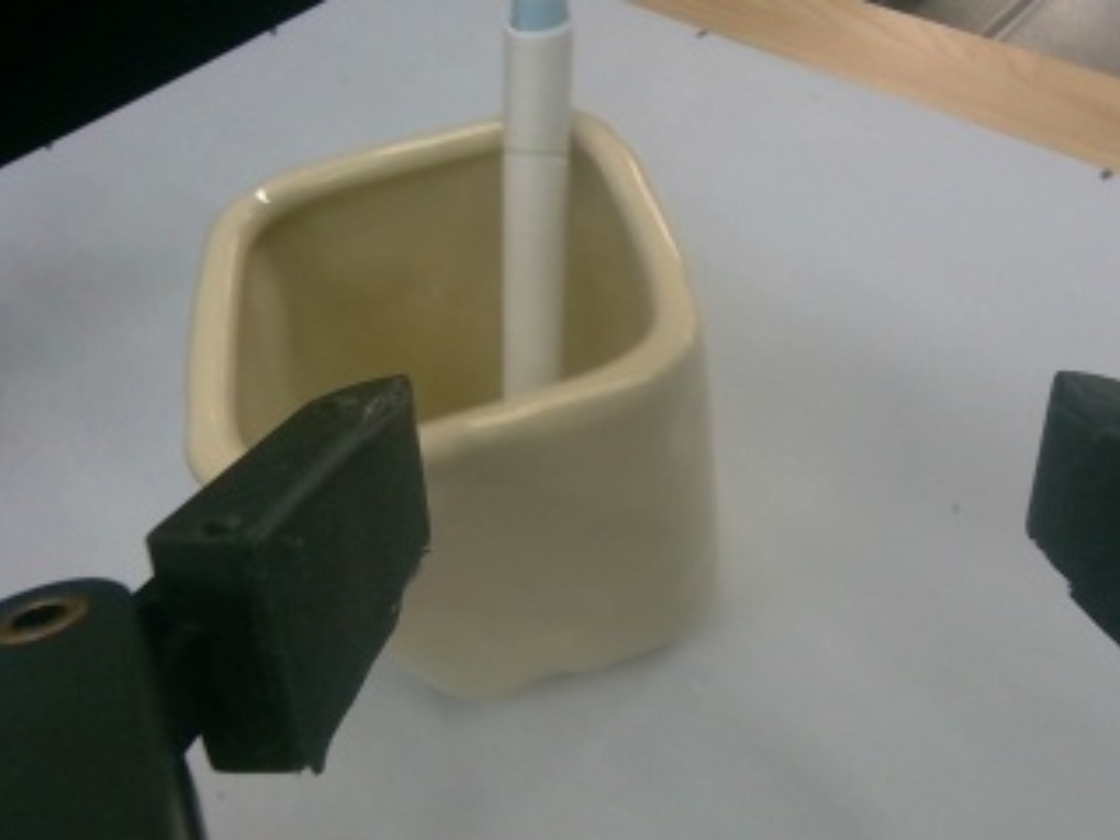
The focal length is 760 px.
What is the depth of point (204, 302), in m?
0.138
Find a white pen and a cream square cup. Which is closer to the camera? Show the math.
White pen: at (533, 211), depth ≈ 15.1 cm
Cream square cup: at (463, 460), depth ≈ 11.9 cm
Compare the depths: 11.9 < 15.1
Answer: cream square cup
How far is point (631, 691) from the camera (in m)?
0.195
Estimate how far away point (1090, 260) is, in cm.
26.7
